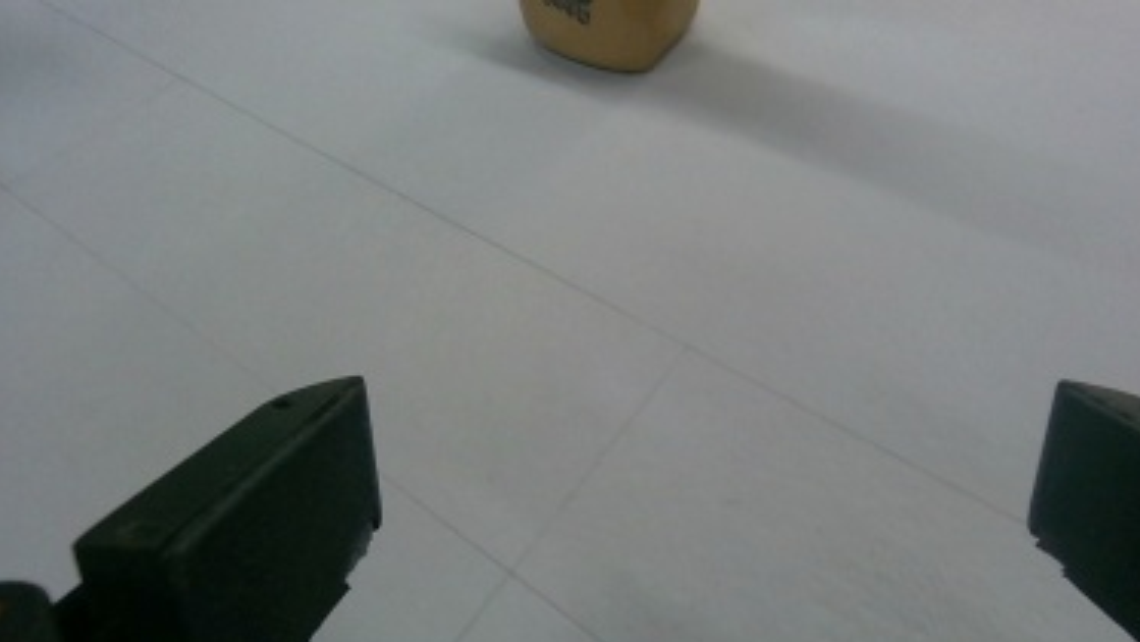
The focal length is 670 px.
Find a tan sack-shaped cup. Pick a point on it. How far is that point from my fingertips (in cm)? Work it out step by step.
Where the fingertips would meet: at (693, 404), depth ~ 11.2 cm
Tan sack-shaped cup: at (615, 35), depth ~ 28.8 cm
Ahead = object depth - fingertip depth = 28.8 - 11.2 = 17.6 cm
Right of the fingertips ~ -2.0 cm
Down from the fingertips ~ -15.1 cm
Total distance = sqrt(ahead**2 + right**2 + down**2) = sqrt(17.6**2 + (-2.0)**2 + (-15.1)**2) = 23.3 cm
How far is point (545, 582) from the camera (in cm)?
18.9
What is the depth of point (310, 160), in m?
0.293
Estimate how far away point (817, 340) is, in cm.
22.5
